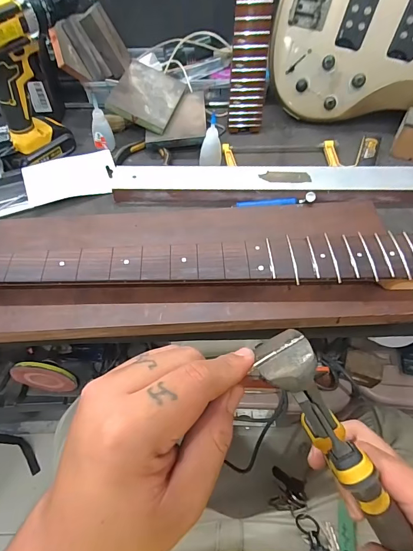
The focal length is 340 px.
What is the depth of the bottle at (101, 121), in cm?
54.1
